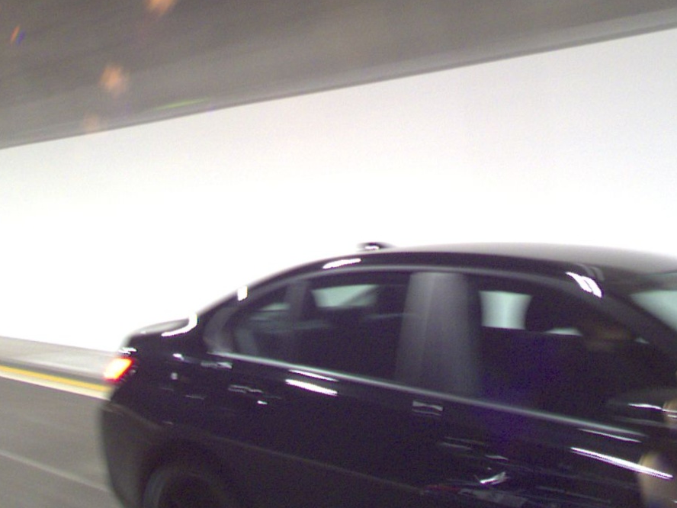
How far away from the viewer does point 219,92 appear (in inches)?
346

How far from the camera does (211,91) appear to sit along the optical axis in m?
8.79

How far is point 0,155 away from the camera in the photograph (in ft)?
39.8

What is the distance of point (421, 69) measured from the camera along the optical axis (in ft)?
23.4

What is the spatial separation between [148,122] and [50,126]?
2.24 m

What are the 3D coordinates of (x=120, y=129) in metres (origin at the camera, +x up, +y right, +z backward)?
(1.64, -2.95, -10.08)

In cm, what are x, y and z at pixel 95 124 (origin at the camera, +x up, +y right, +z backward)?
(174, -338, -1035)

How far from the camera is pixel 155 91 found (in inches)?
367

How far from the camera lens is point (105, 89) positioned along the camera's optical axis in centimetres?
988

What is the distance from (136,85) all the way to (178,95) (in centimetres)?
68

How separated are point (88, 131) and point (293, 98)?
382 centimetres

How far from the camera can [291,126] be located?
825cm

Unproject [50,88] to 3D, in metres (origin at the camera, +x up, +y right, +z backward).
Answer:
(2.27, -4.08, -10.53)

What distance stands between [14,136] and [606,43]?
9.16 meters

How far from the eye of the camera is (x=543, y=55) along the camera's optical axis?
21.1ft

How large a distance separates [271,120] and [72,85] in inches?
139

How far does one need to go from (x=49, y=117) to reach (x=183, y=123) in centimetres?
287

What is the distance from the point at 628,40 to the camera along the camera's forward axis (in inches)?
236
